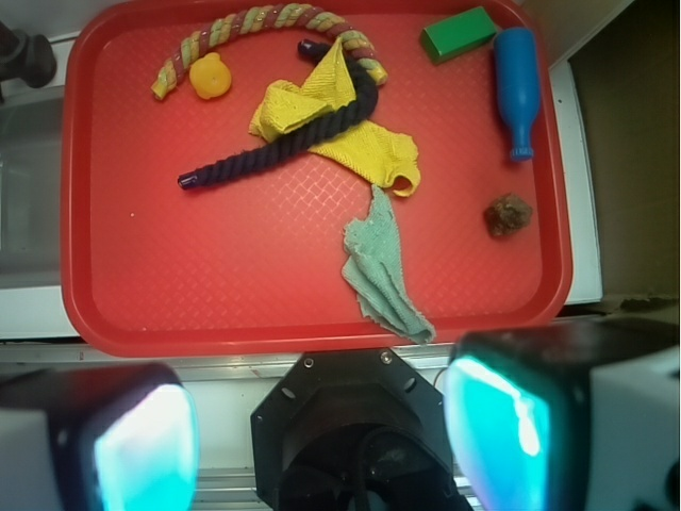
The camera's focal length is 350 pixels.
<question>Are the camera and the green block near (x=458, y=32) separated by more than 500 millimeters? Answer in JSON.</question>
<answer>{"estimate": false}</answer>
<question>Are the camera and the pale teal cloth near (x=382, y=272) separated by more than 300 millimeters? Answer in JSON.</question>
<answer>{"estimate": false}</answer>
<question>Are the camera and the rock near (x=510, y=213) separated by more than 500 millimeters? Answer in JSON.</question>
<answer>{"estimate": false}</answer>
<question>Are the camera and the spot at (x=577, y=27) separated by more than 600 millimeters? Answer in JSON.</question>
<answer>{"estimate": false}</answer>
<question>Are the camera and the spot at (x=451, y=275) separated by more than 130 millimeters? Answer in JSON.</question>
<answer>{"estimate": true}</answer>
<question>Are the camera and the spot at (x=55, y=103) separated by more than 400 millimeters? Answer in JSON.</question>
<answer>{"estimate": false}</answer>
